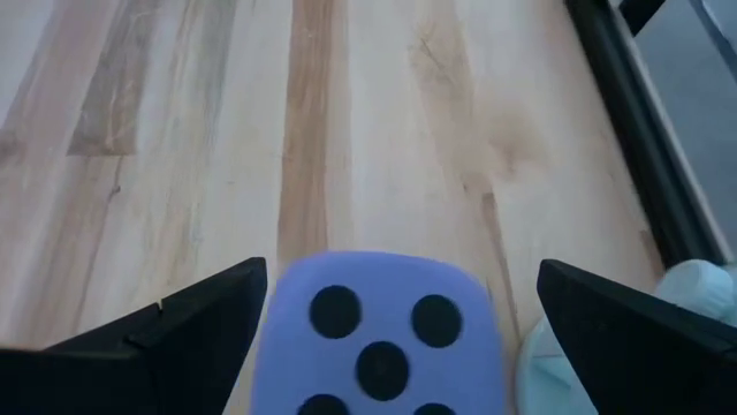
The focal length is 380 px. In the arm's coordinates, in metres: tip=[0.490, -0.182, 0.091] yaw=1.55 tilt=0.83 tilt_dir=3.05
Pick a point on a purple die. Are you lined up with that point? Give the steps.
Purple die: at (380, 336)
Going straight down, the gripper lands at: (397, 288)
Offset right in the image ≈ -0.006 m
Offset up in the image ≈ -0.015 m
Image right, in the arm's axes = (cos(yaw), sin(yaw)) = (cos(1.55), sin(1.55)) = (0.021, 1.000)
Image up, in the arm's axes = (-sin(yaw), cos(yaw)) = (-1.000, 0.021)
Move = offset right · image right + offset up · image up = -0.006 · (0.021, 1.000) + (-0.015) · (-1.000, 0.021) = (0.015, -0.006) m
New position = tip + move = (0.490, -0.182) + (0.015, -0.006) = (0.505, -0.188) m
Distance to move = √(0.015² + (-0.006)²) = 0.016 m
Lined up (within 0.02 m)? 0.016 < 0.02, so yes
